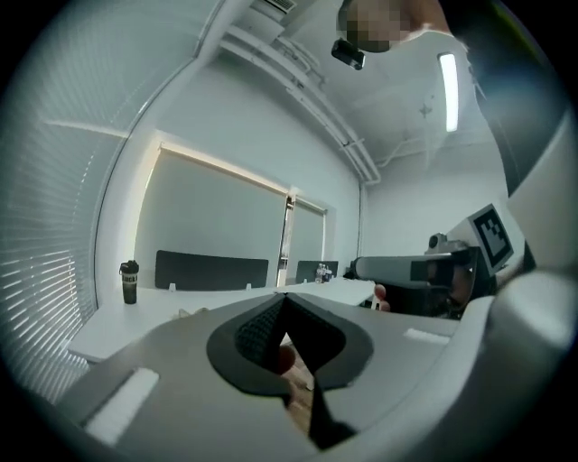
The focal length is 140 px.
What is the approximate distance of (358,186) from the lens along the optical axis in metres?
2.636

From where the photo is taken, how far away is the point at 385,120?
168.5cm

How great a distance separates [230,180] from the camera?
3.590 feet

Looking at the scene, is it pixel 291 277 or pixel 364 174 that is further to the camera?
pixel 364 174

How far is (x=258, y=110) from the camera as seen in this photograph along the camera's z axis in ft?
3.753

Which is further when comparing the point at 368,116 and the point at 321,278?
the point at 368,116

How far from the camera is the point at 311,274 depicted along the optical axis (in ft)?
4.539

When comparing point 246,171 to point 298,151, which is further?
point 298,151

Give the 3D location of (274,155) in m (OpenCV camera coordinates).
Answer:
(-0.120, -0.727, 1.243)

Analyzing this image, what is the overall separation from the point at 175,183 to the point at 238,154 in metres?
0.539

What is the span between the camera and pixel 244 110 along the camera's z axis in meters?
1.036

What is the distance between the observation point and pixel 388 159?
228.4 cm

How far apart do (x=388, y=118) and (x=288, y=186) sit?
2280 mm

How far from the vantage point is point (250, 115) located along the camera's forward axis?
108.2 cm

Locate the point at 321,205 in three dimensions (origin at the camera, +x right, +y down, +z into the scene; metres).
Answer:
(0.491, -0.335, 1.836)

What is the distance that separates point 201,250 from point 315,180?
145.3 cm

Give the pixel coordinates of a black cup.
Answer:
(129, 281)

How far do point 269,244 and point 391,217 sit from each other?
8.072 ft
